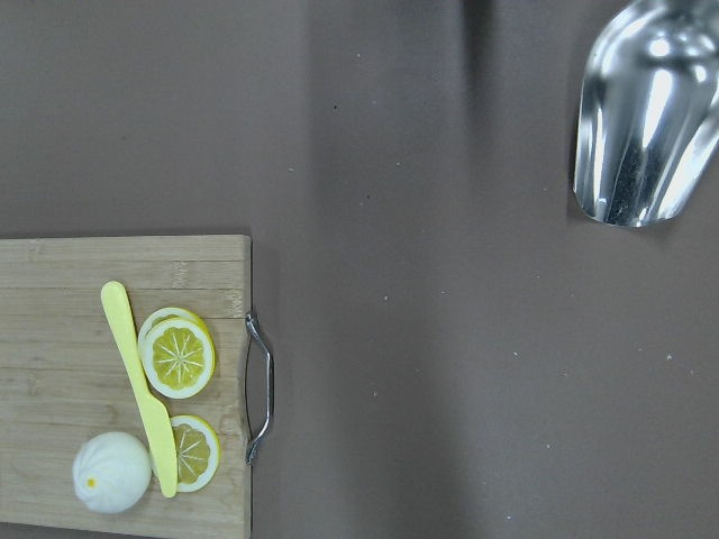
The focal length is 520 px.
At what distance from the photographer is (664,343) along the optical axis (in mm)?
362

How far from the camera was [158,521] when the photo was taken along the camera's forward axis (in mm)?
408

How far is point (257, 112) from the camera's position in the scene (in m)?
0.420

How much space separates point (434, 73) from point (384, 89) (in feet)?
0.128

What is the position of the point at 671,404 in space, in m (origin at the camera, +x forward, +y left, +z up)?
(0.360, -0.216, -0.095)

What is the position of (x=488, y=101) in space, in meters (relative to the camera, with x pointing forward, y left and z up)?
(0.387, -0.095, 0.124)

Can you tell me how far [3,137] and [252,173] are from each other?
0.239 metres

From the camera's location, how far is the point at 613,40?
0.341 meters

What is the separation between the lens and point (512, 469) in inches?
14.87

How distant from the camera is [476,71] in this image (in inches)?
15.32

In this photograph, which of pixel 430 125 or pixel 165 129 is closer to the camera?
pixel 430 125

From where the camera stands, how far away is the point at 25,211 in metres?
0.456

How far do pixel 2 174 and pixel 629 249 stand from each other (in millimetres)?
523

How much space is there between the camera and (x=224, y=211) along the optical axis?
0.423 metres

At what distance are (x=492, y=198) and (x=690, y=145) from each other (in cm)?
13.0

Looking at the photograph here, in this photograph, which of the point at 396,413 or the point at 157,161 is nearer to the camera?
the point at 396,413

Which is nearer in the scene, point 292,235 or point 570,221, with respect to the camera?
point 570,221

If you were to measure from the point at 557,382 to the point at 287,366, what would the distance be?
0.203 meters

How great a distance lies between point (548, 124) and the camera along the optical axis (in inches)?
14.92

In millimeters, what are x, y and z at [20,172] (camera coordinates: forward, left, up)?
(458, 301, 85)

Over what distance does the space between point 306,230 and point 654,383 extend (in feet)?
0.904
